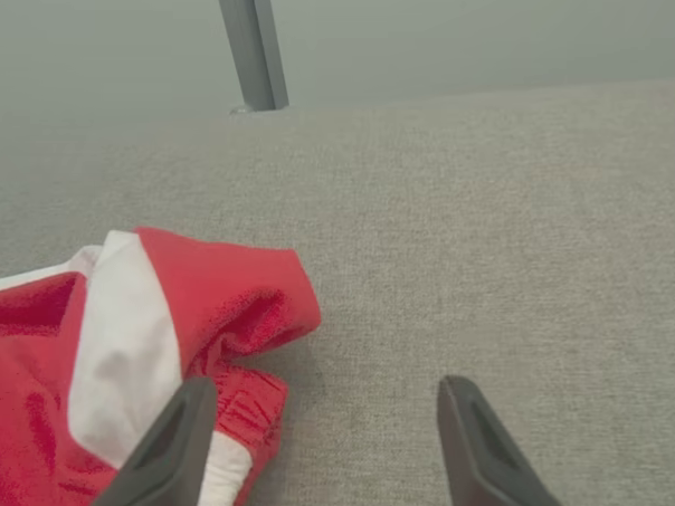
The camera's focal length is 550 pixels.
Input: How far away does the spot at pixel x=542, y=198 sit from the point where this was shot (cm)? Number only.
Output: 26.6
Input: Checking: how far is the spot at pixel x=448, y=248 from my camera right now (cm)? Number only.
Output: 24.2
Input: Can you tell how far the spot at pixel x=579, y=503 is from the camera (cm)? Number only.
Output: 15.0
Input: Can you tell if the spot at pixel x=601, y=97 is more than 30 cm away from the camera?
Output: yes
